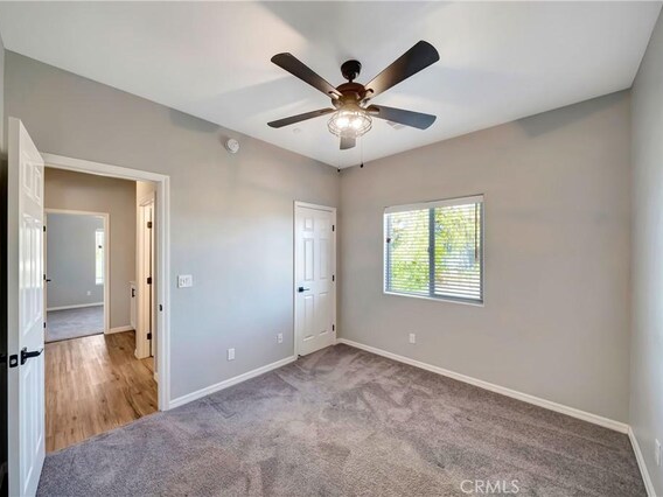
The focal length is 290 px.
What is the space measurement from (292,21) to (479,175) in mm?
2403

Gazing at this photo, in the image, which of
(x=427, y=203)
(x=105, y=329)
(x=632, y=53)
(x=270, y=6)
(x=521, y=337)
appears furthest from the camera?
(x=105, y=329)

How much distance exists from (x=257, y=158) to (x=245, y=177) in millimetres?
300

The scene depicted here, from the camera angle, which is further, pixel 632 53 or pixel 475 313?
pixel 475 313

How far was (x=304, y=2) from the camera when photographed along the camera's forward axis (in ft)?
4.88

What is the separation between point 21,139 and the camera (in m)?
1.42

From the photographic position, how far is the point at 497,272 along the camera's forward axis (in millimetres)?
3014

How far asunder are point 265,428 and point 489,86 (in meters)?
3.27

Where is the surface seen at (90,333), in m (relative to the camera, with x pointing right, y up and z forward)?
(-4.27, -1.49, 4.89)

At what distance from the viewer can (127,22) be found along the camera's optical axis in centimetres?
159

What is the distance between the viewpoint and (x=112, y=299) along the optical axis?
4914 millimetres

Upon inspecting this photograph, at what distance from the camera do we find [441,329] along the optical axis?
11.2 feet

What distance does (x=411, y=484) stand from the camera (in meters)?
1.83

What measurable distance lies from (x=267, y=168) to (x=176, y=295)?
1760mm

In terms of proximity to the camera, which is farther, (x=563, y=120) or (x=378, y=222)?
(x=378, y=222)

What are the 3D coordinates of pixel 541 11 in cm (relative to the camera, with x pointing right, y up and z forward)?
(112, 128, 159)

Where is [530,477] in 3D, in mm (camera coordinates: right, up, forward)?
(1287, -1489, 1922)

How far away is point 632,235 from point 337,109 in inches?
97.4

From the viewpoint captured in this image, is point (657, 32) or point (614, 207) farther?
point (614, 207)

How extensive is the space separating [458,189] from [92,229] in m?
8.94

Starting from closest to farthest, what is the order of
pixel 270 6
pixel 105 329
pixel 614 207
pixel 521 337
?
pixel 270 6 → pixel 614 207 → pixel 521 337 → pixel 105 329

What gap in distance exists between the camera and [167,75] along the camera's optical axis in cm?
208

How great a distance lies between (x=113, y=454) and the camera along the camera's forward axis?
6.55ft
